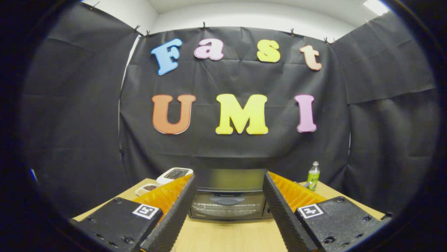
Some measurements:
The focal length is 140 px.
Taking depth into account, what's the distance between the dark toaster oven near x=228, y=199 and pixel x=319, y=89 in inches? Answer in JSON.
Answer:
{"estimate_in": 42.8}
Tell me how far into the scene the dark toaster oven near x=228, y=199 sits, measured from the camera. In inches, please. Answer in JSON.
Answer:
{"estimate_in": 15.2}
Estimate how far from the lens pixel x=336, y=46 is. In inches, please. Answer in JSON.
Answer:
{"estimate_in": 34.7}
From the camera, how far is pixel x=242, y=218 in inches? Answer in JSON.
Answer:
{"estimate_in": 16.6}
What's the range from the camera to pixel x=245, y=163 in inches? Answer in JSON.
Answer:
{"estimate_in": 35.5}
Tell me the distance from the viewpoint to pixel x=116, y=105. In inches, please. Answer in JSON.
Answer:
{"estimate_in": 34.4}
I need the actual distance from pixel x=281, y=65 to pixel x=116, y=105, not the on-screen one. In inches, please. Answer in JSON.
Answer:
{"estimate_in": 53.0}
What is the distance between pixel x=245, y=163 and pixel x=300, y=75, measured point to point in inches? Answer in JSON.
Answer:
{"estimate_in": 34.6}
